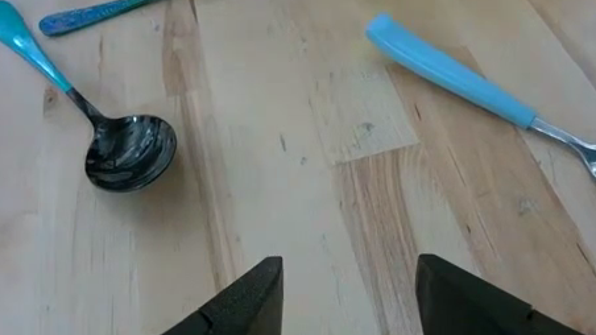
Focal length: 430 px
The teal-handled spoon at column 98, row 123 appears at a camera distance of two hundred eleven millimetres.
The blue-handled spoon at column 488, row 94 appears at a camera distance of one hundred ninety-one millimetres.
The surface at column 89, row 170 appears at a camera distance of one hundred eighty-eight millimetres.
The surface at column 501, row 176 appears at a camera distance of one hundred seventy-eight millimetres.
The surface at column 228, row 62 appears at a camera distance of two hundred thirty millimetres.
